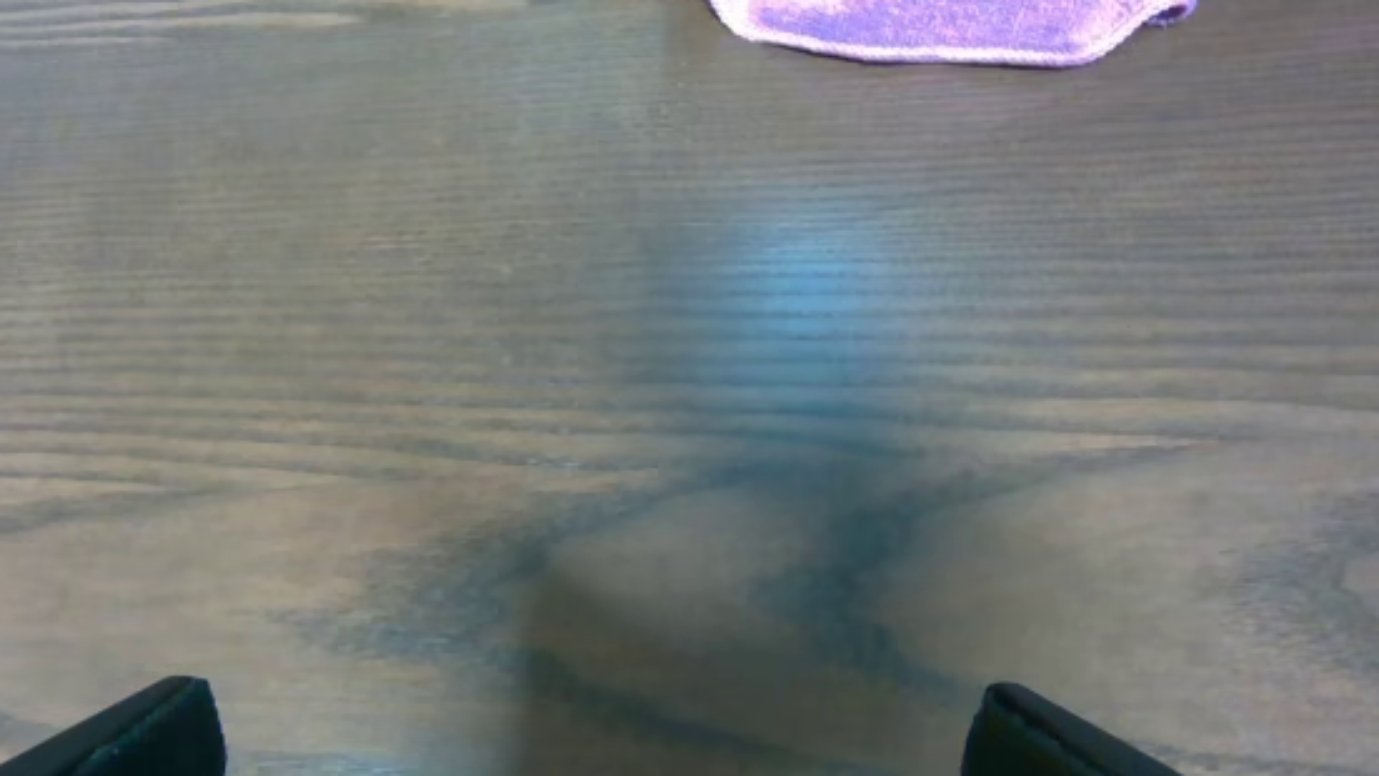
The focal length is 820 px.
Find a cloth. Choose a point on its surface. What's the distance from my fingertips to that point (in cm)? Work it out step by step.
Where the fingertips would meet: pixel (575, 723), depth ≈ 9.5 cm
Cloth: pixel (1037, 23), depth ≈ 25.3 cm
Forward = object depth - fingertip depth = 25.3 - 9.5 = 15.8 cm
Right of the fingertips ≈ 14.3 cm
Down from the fingertips ≈ -16.3 cm
Distance = √(forward² + right² + down²) = √(15.8² + 14.3² + (-16.3)²) = 26.8 cm
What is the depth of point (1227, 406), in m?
0.201
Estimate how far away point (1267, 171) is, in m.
0.227
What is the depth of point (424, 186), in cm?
25.6
